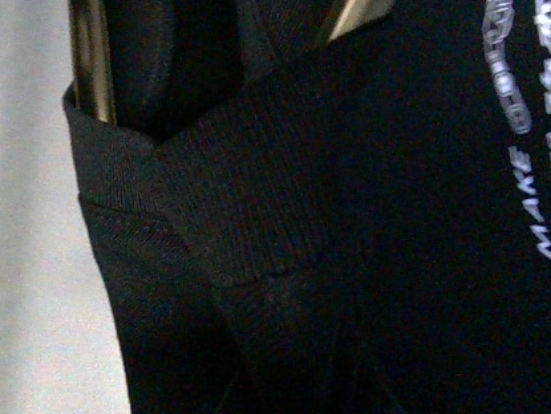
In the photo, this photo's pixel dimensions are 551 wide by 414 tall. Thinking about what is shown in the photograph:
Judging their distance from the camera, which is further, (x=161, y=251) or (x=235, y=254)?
(x=161, y=251)

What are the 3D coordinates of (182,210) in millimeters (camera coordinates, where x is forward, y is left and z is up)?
(68, 12, 0)

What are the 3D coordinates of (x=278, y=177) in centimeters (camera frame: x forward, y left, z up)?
(6.3, 0.0, 0.4)

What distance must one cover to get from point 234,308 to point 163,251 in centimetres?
3.5

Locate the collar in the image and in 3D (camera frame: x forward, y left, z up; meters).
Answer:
(236, 189), at (0.063, 0.005, 0.002)

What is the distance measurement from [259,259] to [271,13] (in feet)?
0.141

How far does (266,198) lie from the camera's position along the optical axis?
0.063 meters

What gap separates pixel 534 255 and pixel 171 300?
0.227 meters

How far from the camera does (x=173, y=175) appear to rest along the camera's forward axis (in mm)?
67

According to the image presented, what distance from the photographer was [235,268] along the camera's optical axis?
0.065 m

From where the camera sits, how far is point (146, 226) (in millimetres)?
96

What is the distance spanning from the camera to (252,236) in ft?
0.209

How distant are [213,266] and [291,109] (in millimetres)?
22

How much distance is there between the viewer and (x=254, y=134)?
0.207ft

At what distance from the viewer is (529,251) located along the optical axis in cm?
27.4

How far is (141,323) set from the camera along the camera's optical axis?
4.24 inches
